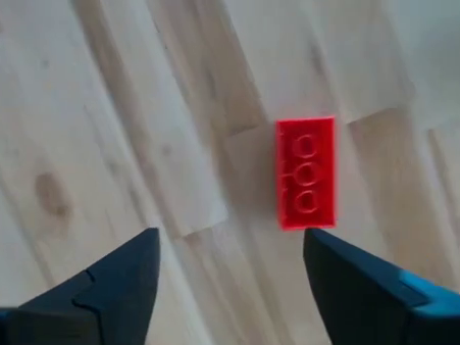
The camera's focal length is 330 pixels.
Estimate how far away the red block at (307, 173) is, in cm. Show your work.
Physical size: about 3.2 cm
Edge pixels: (276, 173), (334, 173)
Apparent size = 334 - 276 = 58 px
Distance = focal length * physical size / apparent size = 330 * 3.2 / 58 = 18.2 cm
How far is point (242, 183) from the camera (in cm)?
21.5
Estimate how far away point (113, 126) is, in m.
0.21
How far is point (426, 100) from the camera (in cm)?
20.1
